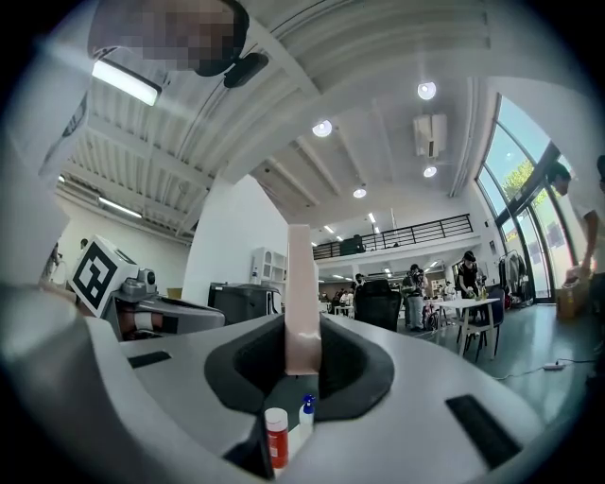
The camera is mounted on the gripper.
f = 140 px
How far is the point at (x=370, y=158) located from the balcony near (x=406, y=237)?
A. 1.94 meters
B. 10.80 meters
C. 6.10 meters
D. 3.44 meters
-> D. 3.44 meters
Can you tell me which is farther away, the point at (x=217, y=179) or the balcony near (x=406, y=237)?
A. the point at (x=217, y=179)
B. the balcony near (x=406, y=237)
-> B. the balcony near (x=406, y=237)
Which object, the point at (x=324, y=221) or the point at (x=217, y=223), has more distance to the camera?
A. the point at (x=217, y=223)
B. the point at (x=324, y=221)
-> B. the point at (x=324, y=221)
